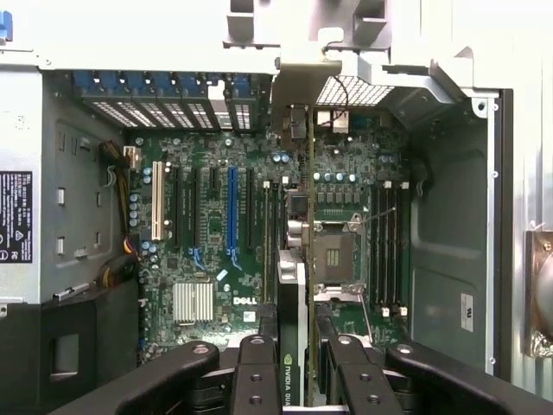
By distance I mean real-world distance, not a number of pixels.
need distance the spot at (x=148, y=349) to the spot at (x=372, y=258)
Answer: 0.273 meters
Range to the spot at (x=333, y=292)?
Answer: 0.382 meters
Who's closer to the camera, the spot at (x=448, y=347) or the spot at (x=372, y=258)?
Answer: the spot at (x=448, y=347)
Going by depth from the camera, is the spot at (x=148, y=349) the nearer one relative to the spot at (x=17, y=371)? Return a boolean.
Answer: false
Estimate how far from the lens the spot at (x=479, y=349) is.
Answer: 0.261 meters
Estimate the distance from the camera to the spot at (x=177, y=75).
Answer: 0.271 meters
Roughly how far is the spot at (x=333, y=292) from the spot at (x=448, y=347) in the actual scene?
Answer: 0.123 meters
